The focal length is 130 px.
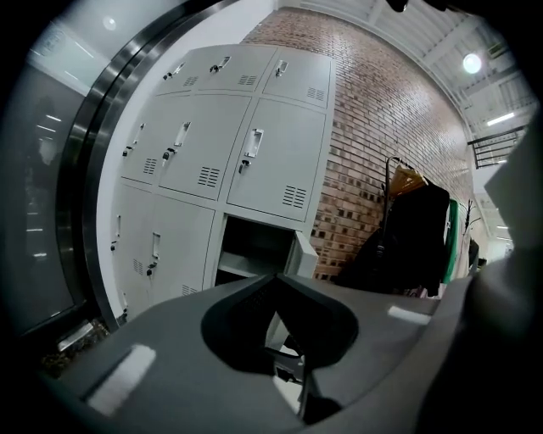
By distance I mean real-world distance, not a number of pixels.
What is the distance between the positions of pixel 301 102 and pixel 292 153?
229 millimetres

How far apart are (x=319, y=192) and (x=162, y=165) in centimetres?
58.3

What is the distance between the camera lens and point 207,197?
0.391m

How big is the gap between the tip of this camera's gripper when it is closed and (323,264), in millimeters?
861

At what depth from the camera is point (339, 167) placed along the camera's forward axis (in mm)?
816

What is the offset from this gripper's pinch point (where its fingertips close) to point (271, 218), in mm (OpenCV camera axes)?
(-10, -44, 289)

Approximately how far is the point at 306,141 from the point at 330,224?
604 mm

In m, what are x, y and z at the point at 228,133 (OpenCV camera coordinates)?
(-0.151, -0.282, 0.385)

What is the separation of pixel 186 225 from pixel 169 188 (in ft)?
0.499

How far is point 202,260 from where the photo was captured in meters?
0.396

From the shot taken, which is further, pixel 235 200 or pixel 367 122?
pixel 367 122

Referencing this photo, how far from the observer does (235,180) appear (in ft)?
1.287

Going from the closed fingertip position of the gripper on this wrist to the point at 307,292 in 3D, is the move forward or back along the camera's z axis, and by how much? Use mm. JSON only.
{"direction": "back", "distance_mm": 39}

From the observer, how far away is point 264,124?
0.387m

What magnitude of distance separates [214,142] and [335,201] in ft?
2.580

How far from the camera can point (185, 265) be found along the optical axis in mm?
395

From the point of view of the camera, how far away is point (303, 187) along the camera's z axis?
39.9 cm

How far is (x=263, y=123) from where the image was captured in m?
0.387

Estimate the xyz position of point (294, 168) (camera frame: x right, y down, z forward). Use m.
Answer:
(0.072, -0.152, 0.396)

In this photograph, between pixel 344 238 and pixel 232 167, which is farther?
pixel 344 238

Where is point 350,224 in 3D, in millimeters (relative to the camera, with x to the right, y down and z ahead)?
(562, 65, 834)

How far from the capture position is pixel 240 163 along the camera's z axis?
390 millimetres

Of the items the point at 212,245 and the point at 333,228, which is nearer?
the point at 212,245

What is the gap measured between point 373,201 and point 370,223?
17.4 centimetres

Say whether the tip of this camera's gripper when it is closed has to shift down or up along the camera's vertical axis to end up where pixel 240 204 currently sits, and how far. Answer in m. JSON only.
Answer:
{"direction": "up", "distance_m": 0.087}
